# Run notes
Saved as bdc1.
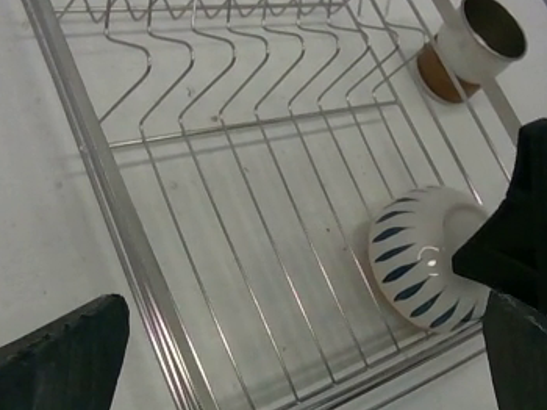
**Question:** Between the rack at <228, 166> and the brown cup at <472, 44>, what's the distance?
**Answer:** 24.2 centimetres.

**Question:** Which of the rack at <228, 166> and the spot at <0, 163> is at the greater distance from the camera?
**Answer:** The rack at <228, 166>.

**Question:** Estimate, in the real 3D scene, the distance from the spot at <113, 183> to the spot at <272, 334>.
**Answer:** 16.8 centimetres.

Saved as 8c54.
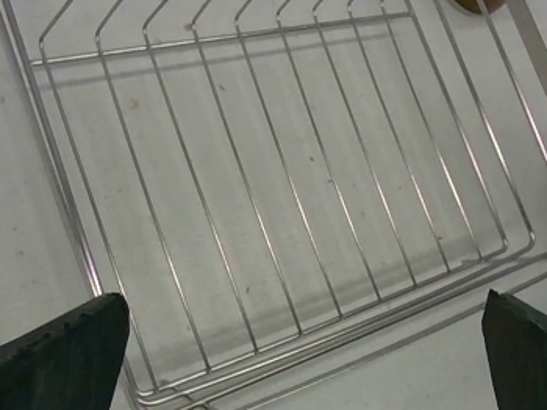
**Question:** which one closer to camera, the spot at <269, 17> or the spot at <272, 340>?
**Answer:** The spot at <272, 340>.

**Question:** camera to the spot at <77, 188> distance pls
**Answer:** 36.9 centimetres.

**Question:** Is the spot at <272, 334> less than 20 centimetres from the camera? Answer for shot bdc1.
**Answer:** No.

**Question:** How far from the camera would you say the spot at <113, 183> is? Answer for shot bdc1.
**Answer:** 30.0 centimetres.

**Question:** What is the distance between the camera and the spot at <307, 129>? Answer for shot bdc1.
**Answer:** 50.8 centimetres.

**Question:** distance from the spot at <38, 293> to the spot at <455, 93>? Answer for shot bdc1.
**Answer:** 41.4 centimetres.

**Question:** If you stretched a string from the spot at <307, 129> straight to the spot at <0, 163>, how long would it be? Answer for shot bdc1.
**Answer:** 23.0 centimetres.

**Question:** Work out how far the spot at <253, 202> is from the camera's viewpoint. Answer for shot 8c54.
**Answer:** 40.1 centimetres.

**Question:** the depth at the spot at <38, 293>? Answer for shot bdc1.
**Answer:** 36.7 centimetres.

